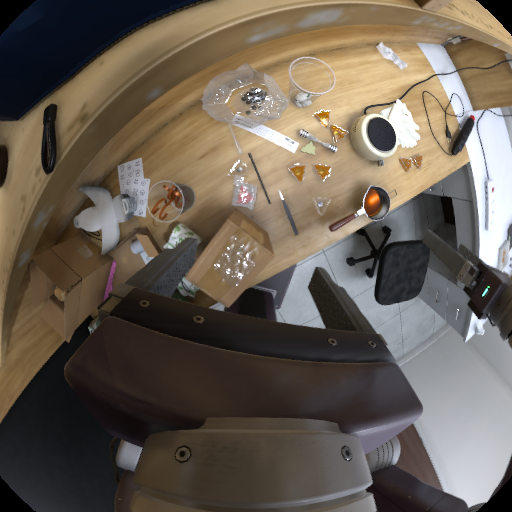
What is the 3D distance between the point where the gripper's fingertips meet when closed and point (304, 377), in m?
0.138

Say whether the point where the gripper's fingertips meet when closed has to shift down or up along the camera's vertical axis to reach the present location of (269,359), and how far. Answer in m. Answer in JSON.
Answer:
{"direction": "down", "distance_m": 0.023}

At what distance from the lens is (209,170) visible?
1.436 ft

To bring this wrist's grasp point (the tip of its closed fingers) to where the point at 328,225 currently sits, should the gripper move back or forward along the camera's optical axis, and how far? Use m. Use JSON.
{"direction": "forward", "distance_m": 0.299}

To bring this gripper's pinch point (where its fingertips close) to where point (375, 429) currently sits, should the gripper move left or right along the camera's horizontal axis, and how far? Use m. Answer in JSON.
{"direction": "right", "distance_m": 0.034}

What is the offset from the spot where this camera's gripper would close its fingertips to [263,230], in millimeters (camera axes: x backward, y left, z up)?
(-282, -18, 67)

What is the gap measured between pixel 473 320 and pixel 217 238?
1443 millimetres

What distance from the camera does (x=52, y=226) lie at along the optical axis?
0.387 m

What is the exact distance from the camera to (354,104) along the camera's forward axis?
0.374 m

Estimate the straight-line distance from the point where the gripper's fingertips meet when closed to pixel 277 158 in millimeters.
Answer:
341

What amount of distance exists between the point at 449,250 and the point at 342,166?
1.073 feet

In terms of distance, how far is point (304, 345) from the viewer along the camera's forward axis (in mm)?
65

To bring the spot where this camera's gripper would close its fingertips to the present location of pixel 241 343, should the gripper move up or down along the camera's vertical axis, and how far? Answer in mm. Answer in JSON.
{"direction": "down", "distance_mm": 20}

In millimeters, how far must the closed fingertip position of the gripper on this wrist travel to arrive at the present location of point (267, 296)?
898

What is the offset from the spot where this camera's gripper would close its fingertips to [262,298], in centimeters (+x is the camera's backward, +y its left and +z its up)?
(-83.8, -3.4, -20.9)

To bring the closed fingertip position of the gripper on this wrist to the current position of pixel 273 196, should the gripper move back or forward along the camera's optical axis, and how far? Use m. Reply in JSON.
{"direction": "forward", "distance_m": 0.275}

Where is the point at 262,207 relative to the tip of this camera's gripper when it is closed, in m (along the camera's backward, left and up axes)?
(-0.284, -0.016, 0.122)

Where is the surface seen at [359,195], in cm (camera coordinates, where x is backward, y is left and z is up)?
(-44.4, -25.6, 15.0)

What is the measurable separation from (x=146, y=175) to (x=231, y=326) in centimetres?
50.9

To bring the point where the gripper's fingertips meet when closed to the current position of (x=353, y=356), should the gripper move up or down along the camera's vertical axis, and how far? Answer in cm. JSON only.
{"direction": "down", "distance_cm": 2.9}
